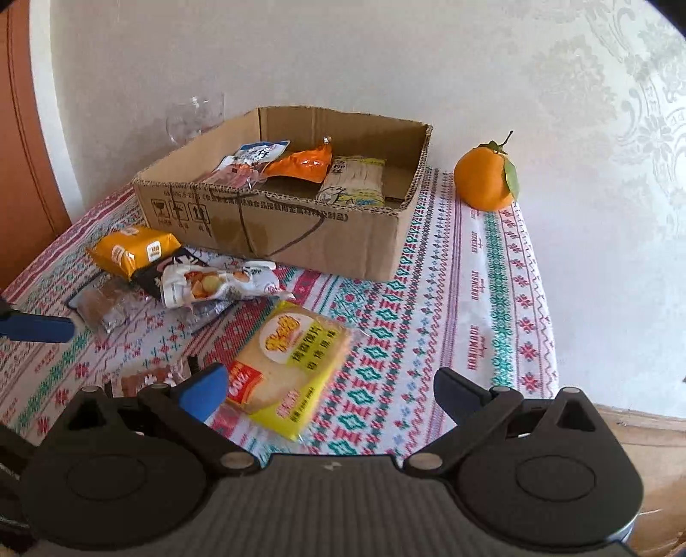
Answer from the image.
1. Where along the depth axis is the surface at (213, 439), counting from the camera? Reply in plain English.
Roughly 2.5 in.
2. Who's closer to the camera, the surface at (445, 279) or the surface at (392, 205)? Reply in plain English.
Pretty sure it's the surface at (445, 279).
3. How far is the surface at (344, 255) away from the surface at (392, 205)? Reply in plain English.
I get 4.4 in.
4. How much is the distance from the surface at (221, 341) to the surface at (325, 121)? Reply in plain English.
13.0 in
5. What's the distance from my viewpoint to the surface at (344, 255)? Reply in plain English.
It's roughly 8.9 in from the lens.
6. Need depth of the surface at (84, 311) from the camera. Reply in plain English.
The depth is 8.0 in.
